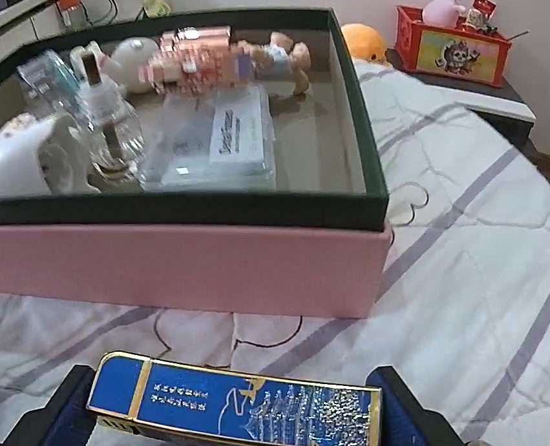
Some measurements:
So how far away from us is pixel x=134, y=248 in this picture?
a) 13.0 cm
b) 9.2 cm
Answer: a
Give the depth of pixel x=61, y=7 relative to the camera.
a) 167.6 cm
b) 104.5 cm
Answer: b
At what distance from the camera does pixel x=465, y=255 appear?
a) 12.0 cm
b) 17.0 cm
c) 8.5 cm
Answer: b
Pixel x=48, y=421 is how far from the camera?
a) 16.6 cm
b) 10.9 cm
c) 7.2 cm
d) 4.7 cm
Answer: c
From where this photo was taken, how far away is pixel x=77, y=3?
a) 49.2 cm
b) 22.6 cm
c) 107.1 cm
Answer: c
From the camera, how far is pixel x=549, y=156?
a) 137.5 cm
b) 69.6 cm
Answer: a
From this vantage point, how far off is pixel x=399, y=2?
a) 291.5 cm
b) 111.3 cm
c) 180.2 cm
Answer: b
